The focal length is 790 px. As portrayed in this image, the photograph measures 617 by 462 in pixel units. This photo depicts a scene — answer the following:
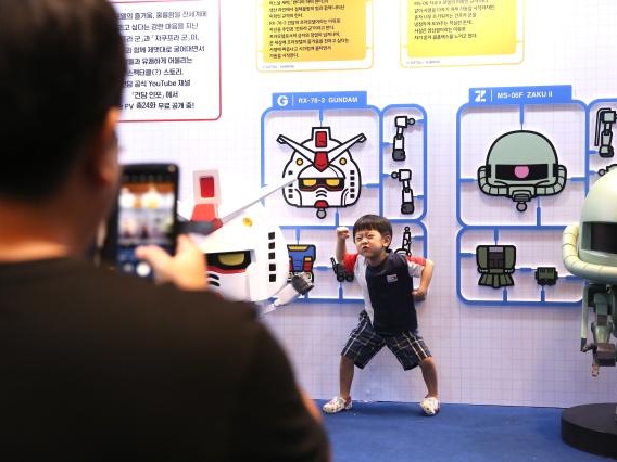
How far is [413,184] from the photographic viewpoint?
4264mm

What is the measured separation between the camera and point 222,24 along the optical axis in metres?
4.40

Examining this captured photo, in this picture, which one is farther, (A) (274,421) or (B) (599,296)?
(B) (599,296)

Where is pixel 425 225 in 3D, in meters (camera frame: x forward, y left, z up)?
(4.26, -0.63, 0.03)

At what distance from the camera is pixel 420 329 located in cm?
429

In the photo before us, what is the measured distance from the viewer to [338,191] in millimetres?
4320

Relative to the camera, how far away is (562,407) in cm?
420

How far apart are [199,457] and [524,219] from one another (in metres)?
3.79

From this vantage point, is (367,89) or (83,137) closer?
(83,137)

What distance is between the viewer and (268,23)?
437 centimetres

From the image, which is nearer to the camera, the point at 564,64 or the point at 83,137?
the point at 83,137

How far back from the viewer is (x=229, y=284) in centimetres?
308

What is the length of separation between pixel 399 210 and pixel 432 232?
0.22 meters

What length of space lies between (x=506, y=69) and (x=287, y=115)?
3.95 feet

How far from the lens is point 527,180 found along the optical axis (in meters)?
4.15

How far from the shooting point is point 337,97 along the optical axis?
429 centimetres

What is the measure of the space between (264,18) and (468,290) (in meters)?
1.87

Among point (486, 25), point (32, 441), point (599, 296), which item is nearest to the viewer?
point (32, 441)

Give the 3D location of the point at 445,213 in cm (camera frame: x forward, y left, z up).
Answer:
(426, -75, 10)

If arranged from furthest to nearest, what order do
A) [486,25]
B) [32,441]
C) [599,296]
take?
[486,25], [599,296], [32,441]

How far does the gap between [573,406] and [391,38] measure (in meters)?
2.19

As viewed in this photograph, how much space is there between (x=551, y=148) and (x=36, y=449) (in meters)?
3.89

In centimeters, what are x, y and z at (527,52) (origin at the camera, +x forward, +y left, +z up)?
(415, -116, 94)
